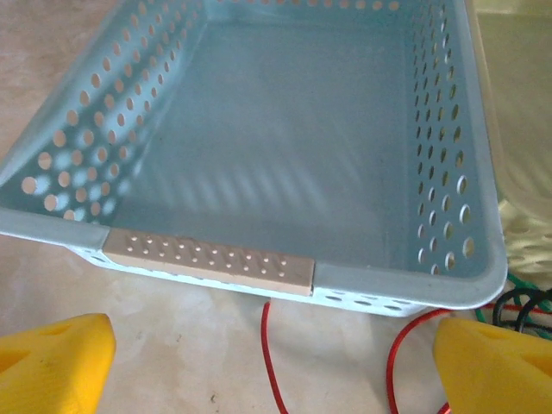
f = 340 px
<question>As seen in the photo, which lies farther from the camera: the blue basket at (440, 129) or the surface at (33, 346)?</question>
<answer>The blue basket at (440, 129)</answer>
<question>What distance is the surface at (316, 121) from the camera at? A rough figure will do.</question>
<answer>26 centimetres</answer>
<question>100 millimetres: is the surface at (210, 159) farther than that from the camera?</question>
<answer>Yes</answer>
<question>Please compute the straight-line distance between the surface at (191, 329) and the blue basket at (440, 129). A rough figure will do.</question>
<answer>18 centimetres</answer>
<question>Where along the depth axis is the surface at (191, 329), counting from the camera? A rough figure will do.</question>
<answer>19 centimetres</answer>
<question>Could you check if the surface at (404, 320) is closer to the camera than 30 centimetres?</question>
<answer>Yes</answer>
